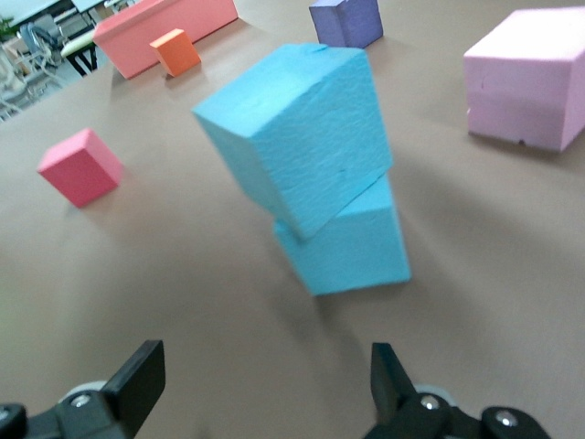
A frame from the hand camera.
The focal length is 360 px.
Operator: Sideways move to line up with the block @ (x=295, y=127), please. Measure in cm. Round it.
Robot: Right: 1 cm
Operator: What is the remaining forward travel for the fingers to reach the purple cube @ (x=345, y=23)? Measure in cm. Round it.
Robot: 29 cm
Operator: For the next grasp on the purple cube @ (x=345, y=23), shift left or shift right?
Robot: Right
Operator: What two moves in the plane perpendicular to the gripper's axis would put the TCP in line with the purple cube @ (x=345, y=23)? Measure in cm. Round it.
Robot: Right: 7 cm; up: 26 cm
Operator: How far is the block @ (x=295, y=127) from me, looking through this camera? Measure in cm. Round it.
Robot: 14 cm
